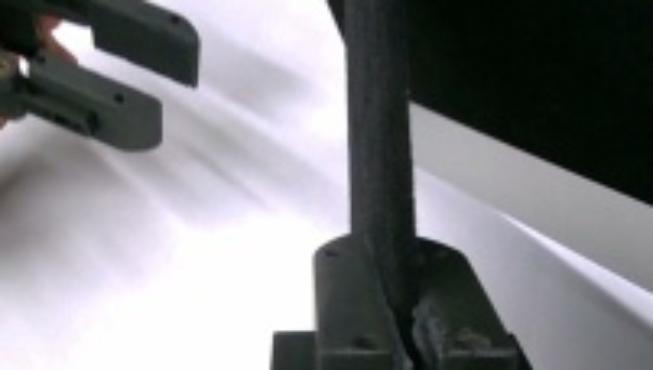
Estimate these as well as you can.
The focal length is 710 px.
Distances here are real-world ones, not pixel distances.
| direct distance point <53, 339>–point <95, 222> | 5 centimeters |
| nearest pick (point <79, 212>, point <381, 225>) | Point <381, 225> |
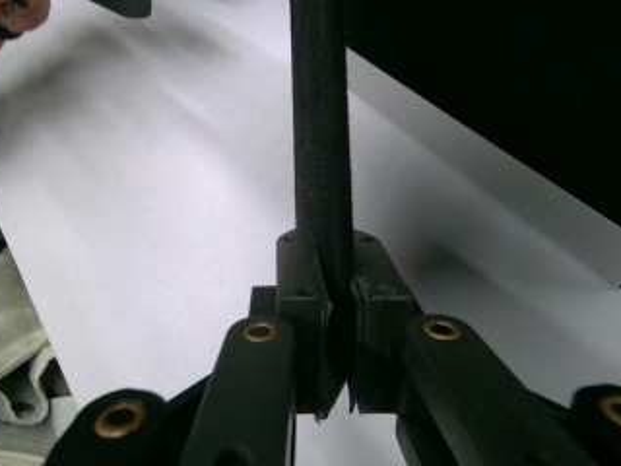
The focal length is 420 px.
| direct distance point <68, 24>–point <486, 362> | 37 centimeters |
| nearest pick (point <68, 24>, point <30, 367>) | Point <30, 367> |
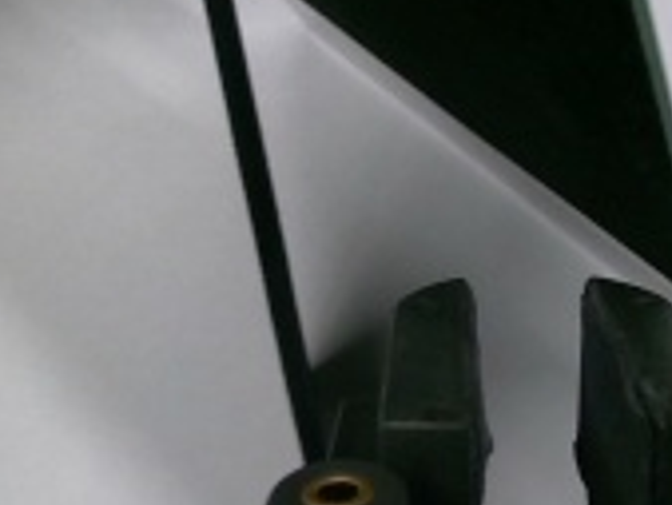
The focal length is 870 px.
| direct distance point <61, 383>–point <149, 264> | 4 centimeters |
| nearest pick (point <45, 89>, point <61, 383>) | Point <61, 383> |
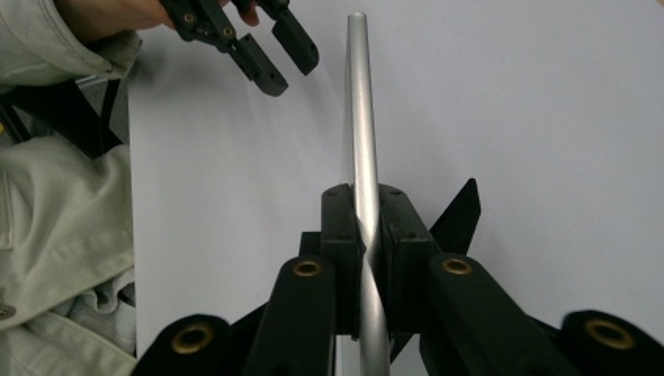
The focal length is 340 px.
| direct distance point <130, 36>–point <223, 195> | 19 centimeters |
